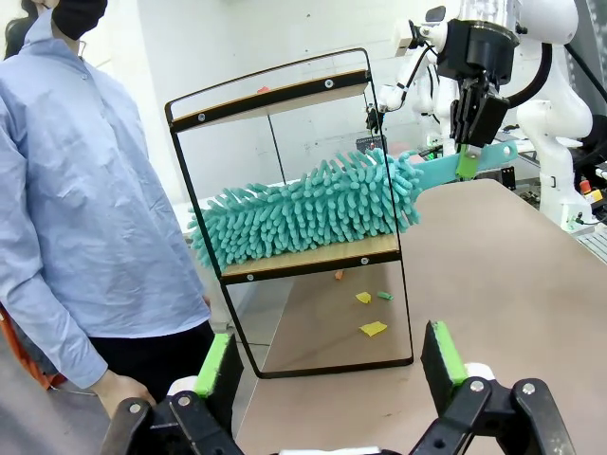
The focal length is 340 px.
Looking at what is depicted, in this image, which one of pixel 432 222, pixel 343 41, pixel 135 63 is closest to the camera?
pixel 432 222

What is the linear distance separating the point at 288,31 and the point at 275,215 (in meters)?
3.43

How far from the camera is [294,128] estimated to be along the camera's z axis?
361.0 cm

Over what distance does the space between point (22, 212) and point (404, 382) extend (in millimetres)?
577

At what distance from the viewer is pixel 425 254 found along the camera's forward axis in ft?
2.17

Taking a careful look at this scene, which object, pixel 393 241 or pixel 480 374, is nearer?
pixel 480 374

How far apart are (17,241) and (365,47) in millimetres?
3523

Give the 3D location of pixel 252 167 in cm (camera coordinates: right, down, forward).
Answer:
(-50.1, -64.2, 329.9)

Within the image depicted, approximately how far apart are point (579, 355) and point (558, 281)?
7.18 inches

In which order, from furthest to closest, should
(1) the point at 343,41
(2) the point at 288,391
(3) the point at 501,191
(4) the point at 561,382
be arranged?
1. (1) the point at 343,41
2. (3) the point at 501,191
3. (2) the point at 288,391
4. (4) the point at 561,382

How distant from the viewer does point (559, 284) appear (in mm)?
444

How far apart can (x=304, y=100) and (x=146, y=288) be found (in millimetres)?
456

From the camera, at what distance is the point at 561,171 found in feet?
2.57

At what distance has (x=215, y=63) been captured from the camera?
2.70 meters

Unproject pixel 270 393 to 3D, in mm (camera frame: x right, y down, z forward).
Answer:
(-42, 205, 403)

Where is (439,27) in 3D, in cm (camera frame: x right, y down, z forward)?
(15.4, -23.4, 32.0)

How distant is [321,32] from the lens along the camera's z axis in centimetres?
311.4

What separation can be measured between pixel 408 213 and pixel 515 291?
0.26 metres

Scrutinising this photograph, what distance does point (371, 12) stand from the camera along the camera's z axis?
2.98m

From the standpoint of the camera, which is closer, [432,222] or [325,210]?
[325,210]

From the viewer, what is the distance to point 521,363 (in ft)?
1.11

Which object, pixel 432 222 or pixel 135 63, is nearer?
pixel 432 222

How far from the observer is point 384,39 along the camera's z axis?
308.5 cm
